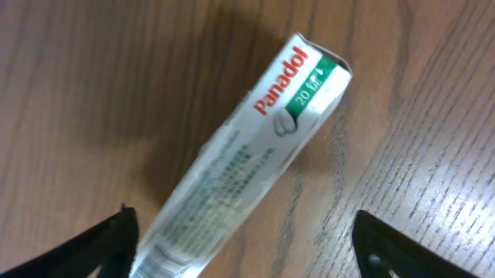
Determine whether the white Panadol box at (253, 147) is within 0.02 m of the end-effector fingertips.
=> No
